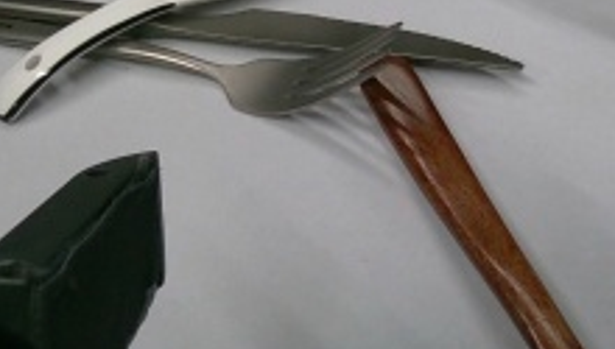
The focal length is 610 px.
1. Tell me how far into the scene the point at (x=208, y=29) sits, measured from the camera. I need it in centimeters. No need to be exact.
20 cm
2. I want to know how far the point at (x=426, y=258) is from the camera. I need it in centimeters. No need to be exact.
14 cm
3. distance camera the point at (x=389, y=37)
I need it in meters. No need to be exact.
0.18 m
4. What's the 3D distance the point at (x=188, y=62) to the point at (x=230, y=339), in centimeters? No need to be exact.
9 cm
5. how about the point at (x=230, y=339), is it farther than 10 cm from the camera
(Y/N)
Y
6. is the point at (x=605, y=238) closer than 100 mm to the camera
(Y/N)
N
